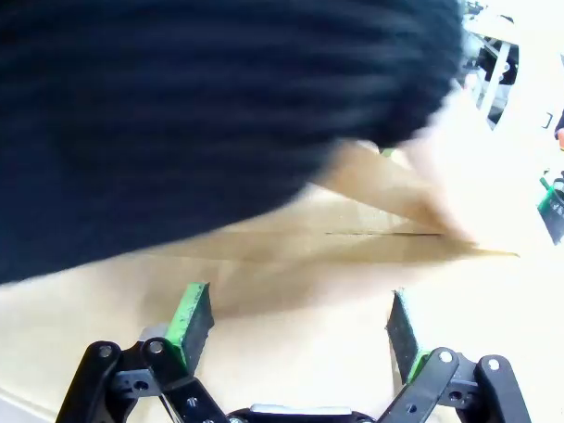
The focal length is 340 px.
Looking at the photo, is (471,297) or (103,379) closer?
(103,379)

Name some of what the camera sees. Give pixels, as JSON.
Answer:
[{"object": "blurred black sleeve", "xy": [200, 107]}]

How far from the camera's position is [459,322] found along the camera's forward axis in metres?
0.251

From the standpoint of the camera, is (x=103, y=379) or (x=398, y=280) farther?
(x=398, y=280)

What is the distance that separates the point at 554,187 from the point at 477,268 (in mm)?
366

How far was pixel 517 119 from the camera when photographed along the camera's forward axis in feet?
1.648

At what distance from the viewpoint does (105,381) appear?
86 mm

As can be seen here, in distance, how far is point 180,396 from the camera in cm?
8.4

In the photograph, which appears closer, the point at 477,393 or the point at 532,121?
the point at 477,393

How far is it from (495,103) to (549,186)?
155.9 cm

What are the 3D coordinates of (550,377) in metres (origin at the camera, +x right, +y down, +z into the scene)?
(0.239, 0.147, 0.203)

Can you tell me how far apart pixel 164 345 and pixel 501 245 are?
340mm

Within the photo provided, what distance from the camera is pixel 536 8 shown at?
1.215 ft

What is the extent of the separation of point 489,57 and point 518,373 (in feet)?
6.962

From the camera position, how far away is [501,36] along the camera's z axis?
3.960ft

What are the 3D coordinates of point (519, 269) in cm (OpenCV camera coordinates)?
(24.4, 5.9, 28.2)

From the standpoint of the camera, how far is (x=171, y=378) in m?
0.093

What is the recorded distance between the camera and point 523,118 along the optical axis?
0.486m
